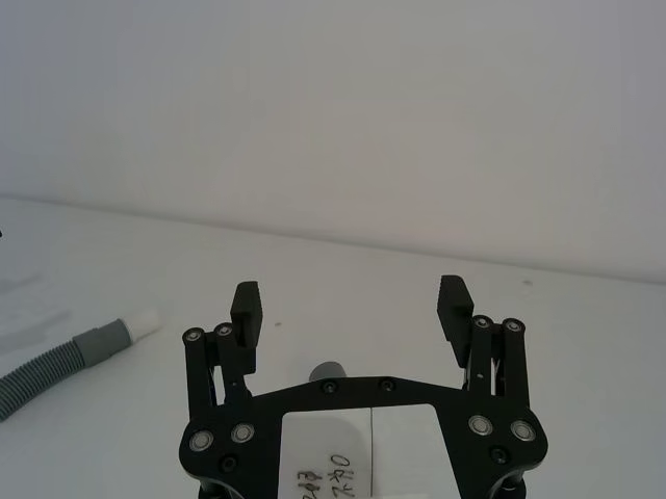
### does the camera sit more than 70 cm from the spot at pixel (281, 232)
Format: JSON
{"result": false}

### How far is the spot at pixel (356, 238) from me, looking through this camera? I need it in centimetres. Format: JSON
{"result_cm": 49.0}

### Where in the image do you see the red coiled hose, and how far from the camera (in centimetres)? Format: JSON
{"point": null, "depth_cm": null}

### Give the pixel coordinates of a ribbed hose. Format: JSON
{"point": [52, 367]}

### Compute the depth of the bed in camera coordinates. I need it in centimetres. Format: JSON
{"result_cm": null}

